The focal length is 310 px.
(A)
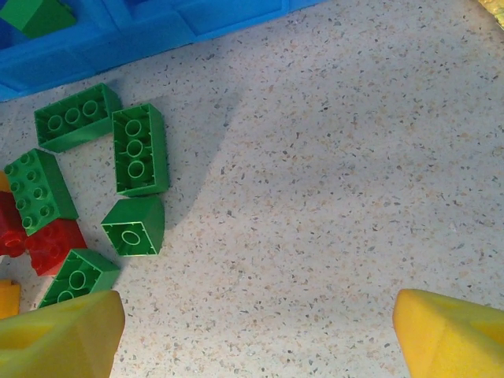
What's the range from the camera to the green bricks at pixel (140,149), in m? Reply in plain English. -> Its depth is about 0.233 m.
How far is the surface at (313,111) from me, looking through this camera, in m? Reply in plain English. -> It's 0.224 m away.
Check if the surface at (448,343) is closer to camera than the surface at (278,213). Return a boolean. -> true
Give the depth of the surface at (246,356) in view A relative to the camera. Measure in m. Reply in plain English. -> Maybe 0.203 m.
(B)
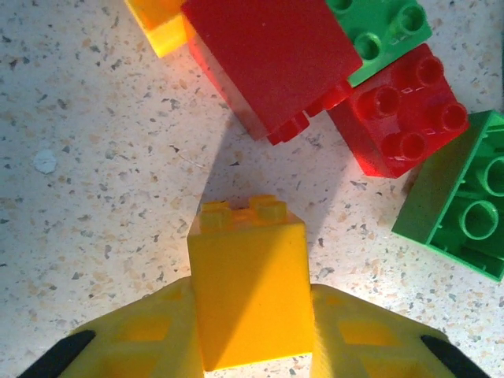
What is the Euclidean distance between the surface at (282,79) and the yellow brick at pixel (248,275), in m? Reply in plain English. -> approx 0.051 m
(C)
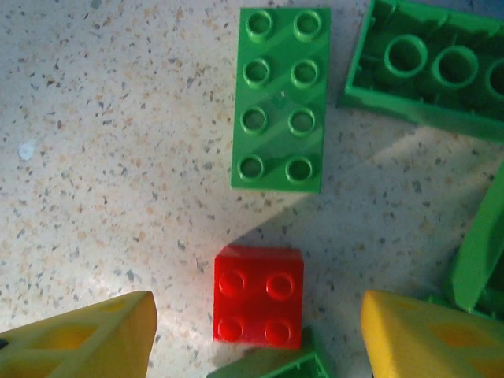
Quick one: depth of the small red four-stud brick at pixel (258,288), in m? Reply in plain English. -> That's 0.105 m.
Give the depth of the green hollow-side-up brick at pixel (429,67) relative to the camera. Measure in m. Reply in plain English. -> Around 0.101 m.
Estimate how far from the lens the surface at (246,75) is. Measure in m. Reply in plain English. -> 0.104 m or so.
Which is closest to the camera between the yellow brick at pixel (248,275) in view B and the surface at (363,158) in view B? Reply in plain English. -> That would be the yellow brick at pixel (248,275) in view B.
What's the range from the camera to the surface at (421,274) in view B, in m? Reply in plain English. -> 0.123 m or so.
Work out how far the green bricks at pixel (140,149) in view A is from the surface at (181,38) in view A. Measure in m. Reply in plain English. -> It's about 0.086 m.
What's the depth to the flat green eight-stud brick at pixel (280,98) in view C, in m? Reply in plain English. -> That's 0.105 m.
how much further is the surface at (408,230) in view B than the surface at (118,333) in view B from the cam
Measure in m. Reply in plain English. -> 0.042 m farther.
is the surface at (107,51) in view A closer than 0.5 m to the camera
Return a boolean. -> true
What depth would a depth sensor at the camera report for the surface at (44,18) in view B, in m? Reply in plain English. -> That's 0.098 m.
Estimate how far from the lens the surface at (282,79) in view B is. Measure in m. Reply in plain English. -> It's 0.078 m away.
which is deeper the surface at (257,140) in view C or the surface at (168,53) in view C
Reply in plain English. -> The surface at (168,53) in view C is further away.
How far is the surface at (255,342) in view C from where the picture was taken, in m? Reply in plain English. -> Its depth is about 0.106 m.
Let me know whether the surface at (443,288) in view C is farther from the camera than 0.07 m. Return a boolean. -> true
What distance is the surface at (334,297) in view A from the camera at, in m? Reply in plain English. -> Somewhere near 0.199 m.
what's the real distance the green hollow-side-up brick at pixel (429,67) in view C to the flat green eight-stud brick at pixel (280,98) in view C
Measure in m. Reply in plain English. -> Around 0.050 m.
